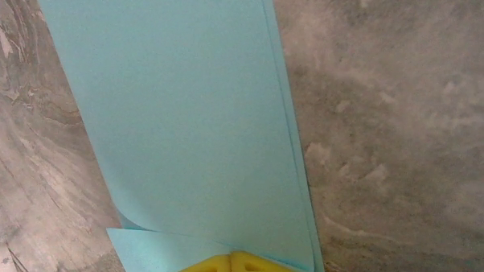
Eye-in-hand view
Current distance from fingertips to the paper plane at pixel (182, 101), in centimeters? Round it.
Answer: 5 centimeters
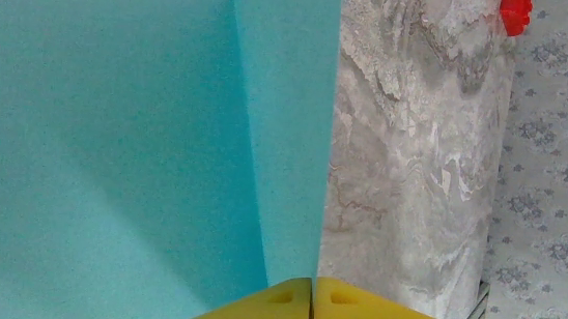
Current distance from fingertips to the sheet at pixel (145, 158), in centimeters? Round it.
Answer: 7 centimeters
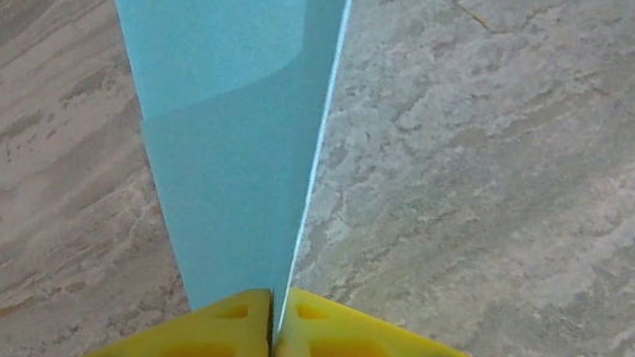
Current distance from fingertips to the light cyan-blue paper plane at pixel (234, 62), in centimeters? Round it.
Answer: 5 centimeters
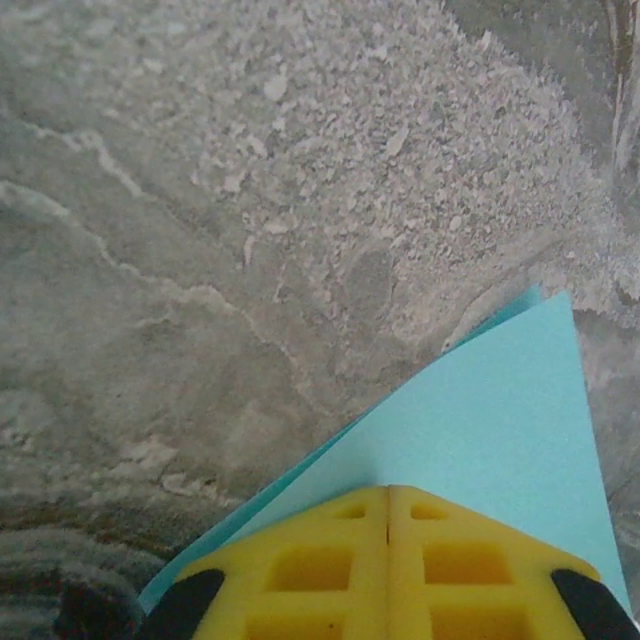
Current distance from fingertips to the paper at pixel (504, 414), in centimeters? Round it.
Answer: 4 centimeters
